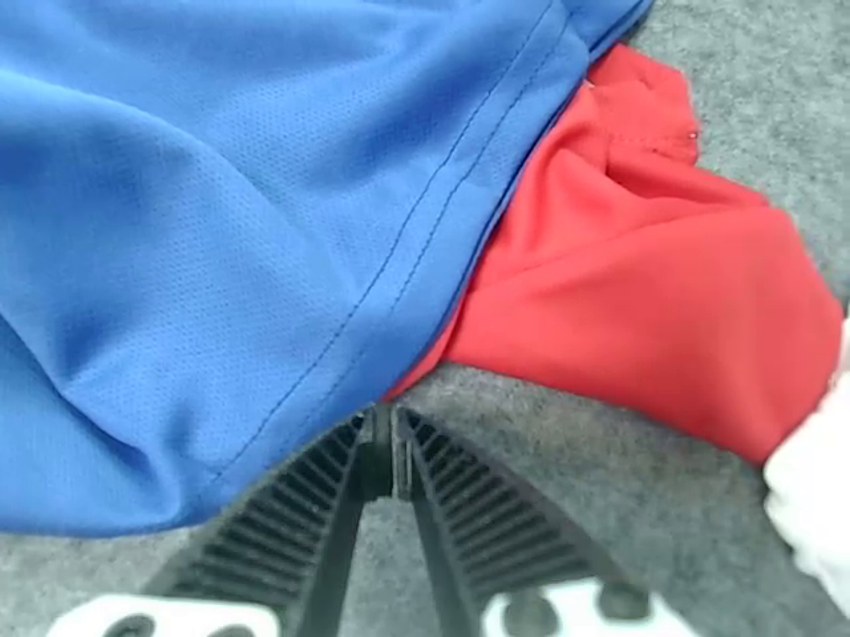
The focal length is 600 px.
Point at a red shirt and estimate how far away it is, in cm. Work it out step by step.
Location: (638, 305)
Edges: (503, 217), (815, 407)
Size in the image = √((815 − 503)² + (407 − 217)²) = 365 px
Actual size ≈ 8.9 cm
Depth = focal length × actual size ÷ size in the image = 600 × 8.9 ÷ 365 = 14.6 cm
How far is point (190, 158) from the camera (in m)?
0.13
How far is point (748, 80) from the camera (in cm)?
18.8
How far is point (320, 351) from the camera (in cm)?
13.1
